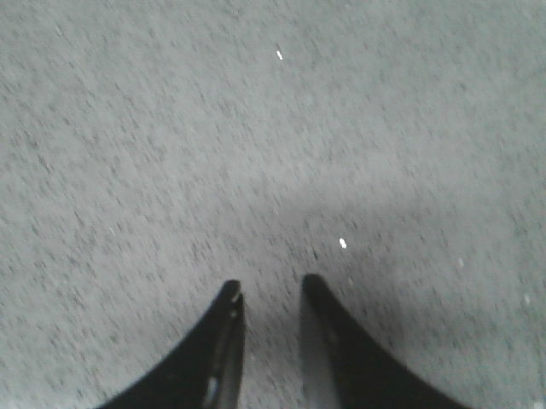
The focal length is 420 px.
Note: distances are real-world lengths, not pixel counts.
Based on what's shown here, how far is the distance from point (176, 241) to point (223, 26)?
16.2 centimetres

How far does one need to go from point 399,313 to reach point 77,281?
18.8 cm

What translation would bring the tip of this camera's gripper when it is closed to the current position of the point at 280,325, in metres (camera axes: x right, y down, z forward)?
(0.003, 0.043, 0.126)

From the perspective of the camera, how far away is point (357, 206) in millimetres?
274

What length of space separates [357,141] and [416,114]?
0.051 m

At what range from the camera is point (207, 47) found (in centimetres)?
29.9

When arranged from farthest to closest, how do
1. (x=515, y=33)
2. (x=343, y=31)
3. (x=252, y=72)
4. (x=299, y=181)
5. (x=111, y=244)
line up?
(x=515, y=33) → (x=343, y=31) → (x=252, y=72) → (x=299, y=181) → (x=111, y=244)

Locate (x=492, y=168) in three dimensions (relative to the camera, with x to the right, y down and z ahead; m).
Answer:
(0.156, -0.018, 0.297)

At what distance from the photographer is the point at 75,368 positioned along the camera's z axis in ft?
0.728

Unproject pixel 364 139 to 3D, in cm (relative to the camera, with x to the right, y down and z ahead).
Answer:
(6.5, -3.8, 29.1)

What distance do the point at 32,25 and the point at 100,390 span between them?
0.780 ft

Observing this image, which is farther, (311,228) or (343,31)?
(343,31)

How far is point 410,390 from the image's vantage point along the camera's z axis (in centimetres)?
6.5

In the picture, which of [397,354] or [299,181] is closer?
[397,354]

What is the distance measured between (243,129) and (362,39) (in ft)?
0.395

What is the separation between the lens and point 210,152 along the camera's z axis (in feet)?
0.894

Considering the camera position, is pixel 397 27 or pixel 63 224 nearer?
pixel 63 224

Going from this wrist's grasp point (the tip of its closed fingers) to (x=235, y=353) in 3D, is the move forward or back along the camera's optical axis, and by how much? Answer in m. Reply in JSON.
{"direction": "back", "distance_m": 0.034}

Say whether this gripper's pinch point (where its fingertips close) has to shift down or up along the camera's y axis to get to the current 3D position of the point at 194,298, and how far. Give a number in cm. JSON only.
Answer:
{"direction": "down", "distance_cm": 2.8}

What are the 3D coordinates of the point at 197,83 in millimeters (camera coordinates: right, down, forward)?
(-50, -76, 288)

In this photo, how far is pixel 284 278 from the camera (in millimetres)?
252

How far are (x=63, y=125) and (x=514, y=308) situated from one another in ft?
0.997

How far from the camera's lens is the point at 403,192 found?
0.923ft

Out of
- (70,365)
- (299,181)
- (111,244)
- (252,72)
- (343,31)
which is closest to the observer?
(70,365)

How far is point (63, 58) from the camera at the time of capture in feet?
0.921

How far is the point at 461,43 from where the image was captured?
331mm

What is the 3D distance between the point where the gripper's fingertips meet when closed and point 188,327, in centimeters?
13.6
